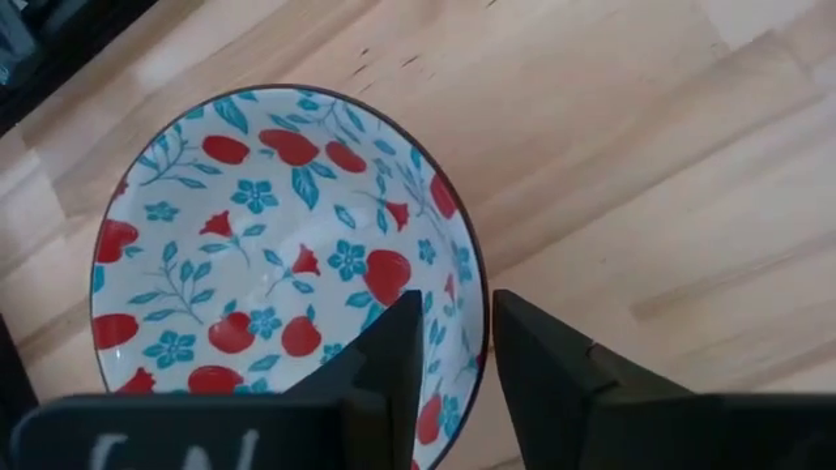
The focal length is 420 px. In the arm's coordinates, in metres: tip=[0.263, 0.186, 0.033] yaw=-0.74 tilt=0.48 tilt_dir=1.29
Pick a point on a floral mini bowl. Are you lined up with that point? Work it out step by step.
Floral mini bowl: pixel (285, 216)
Spot straight below the gripper: (460, 312)
Gap right in the image ≈ -0.069 m
Gap up in the image ≈ 0.031 m
Image right, in the arm's axes = (cos(yaw), sin(yaw)) = (cos(-0.74), sin(-0.74)) = (0.738, -0.674)
Image up, in the arm's axes = (-sin(yaw), cos(yaw)) = (0.674, 0.738)
Move = gap right × image right + gap up × image up = -0.069 × (0.738, -0.674) + 0.031 × (0.674, 0.738) = (-0.030, 0.069) m
New position = tip + move = (0.263, 0.186) + (-0.030, 0.069) = (0.233, 0.255) m
Distance to move = √((-0.030)² + 0.069²) = 0.075 m
Lined up (within 0.02 m)? 0.075 ≥ 0.02, so no
